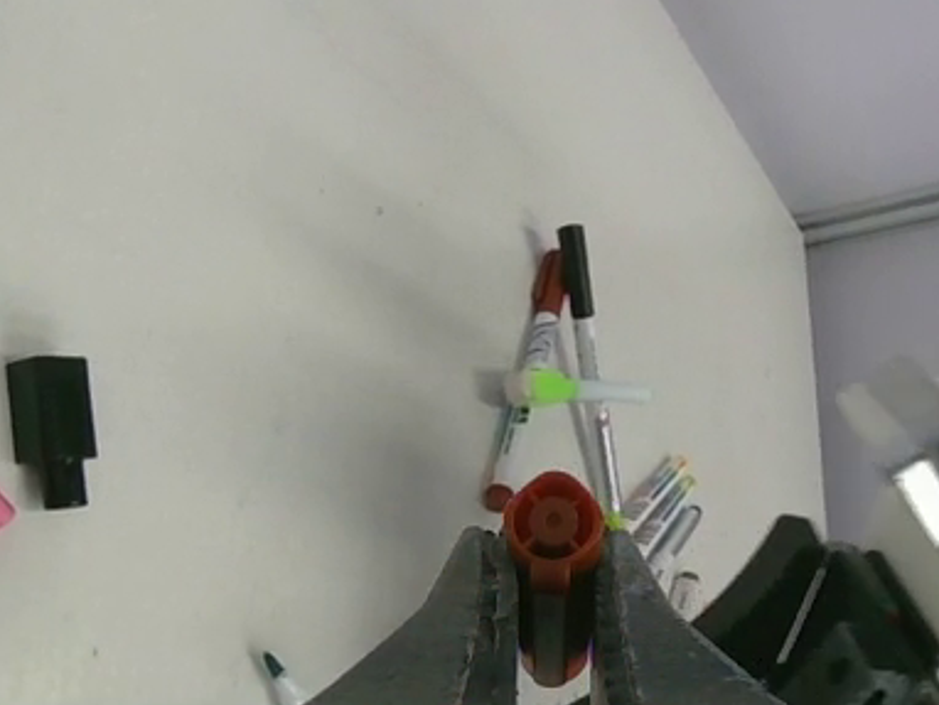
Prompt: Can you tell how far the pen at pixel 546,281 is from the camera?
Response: The depth is 0.431 m.

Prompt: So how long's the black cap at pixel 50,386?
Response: 0.032 m or so.

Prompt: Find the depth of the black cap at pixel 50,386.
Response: The camera is 0.205 m from the black cap at pixel 50,386.

